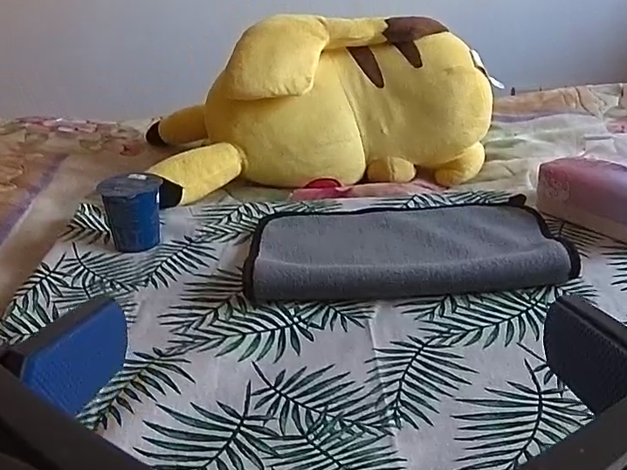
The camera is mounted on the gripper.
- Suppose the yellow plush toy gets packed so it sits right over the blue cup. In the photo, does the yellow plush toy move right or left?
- Left.
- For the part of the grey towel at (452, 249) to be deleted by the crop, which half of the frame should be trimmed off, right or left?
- Right.
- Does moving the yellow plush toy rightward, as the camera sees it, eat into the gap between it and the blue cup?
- No.
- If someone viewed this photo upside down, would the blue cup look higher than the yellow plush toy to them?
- Yes.
